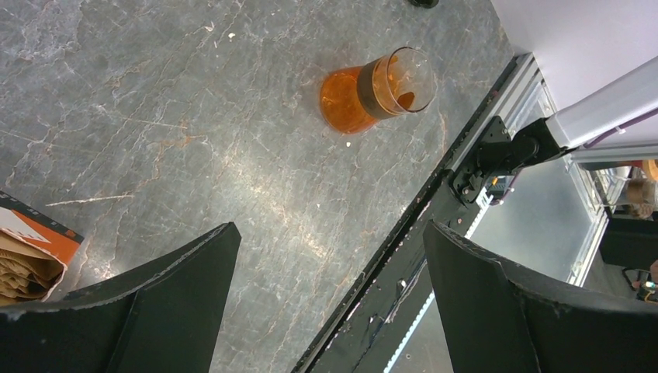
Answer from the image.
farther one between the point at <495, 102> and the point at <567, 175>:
the point at <567, 175>
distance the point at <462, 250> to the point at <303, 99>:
372 millimeters
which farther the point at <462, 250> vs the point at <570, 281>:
the point at <570, 281>
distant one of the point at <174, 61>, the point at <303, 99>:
the point at <303, 99>
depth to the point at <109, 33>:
327 millimeters
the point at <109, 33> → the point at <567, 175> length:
969 millimeters
